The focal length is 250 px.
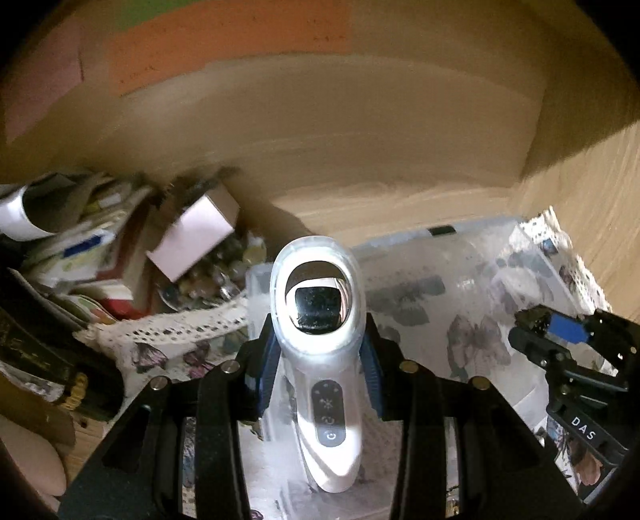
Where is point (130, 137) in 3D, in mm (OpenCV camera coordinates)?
(-169, -108, 150)

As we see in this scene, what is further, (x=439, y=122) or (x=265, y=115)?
(x=439, y=122)

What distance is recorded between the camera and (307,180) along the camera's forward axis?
9.35 inches

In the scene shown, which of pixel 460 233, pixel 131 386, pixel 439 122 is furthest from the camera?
pixel 460 233

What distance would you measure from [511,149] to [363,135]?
0.25 m

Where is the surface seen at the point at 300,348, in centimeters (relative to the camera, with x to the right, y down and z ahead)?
(-0.8, 3.7, 9.6)

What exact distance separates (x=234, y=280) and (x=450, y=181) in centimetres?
28.2

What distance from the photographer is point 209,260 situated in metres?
0.19

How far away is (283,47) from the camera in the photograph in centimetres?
14.0

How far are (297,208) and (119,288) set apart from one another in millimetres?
190

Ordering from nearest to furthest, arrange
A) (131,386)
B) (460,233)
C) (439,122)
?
(131,386) < (439,122) < (460,233)

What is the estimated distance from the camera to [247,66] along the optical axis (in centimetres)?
14.4

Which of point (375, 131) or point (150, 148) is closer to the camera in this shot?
point (150, 148)

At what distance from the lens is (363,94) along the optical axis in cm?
18.4

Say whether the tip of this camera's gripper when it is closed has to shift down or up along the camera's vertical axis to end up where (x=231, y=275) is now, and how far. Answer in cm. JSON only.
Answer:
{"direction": "up", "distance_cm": 2.2}

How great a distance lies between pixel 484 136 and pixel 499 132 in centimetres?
3.2

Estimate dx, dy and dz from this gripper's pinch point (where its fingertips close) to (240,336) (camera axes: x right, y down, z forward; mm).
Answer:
(-68, 32, 66)

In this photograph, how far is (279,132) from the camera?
195mm

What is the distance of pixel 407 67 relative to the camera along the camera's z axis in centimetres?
16.7

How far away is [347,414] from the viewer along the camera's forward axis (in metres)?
0.09

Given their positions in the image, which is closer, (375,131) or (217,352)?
(217,352)

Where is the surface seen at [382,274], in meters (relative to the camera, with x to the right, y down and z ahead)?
(0.061, 0.016, 0.237)

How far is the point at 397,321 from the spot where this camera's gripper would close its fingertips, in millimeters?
108

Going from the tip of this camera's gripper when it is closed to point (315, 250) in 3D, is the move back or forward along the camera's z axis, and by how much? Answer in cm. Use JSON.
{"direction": "back", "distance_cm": 2.4}

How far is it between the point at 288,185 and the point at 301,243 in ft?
0.47

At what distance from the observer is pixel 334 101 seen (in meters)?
0.18

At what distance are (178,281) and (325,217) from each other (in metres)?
0.17
